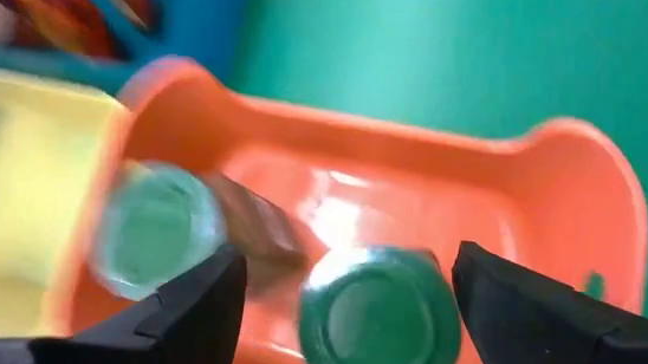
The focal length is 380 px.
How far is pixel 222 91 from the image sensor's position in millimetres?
180

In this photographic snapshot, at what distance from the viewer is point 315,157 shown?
0.23 metres

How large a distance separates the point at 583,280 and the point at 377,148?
0.10 m

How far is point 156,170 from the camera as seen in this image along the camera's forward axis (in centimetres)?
12.9

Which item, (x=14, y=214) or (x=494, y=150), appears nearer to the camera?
(x=494, y=150)

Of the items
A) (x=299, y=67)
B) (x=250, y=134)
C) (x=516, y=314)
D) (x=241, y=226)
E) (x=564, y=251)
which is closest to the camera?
(x=516, y=314)

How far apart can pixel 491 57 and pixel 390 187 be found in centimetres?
10.0

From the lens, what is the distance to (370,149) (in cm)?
19.8

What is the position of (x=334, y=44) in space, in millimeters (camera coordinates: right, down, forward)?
(6, -89, 252)

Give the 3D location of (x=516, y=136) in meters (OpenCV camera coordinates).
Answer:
(0.108, -0.025, 0.218)

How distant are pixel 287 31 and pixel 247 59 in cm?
3.3

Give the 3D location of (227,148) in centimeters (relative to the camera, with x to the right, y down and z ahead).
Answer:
(-5.7, -2.0, 22.4)

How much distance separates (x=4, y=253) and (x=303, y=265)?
0.21m

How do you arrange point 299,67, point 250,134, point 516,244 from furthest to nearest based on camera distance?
point 299,67, point 250,134, point 516,244

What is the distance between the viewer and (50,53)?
211mm

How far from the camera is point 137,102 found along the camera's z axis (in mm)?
167

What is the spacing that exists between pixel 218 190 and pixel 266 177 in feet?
0.33

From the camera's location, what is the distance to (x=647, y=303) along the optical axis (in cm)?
18.9

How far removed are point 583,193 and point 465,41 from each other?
127 millimetres

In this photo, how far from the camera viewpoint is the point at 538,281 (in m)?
0.08

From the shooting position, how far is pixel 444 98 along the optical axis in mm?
231

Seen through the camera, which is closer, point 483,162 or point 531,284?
point 531,284

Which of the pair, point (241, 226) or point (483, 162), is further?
point (483, 162)
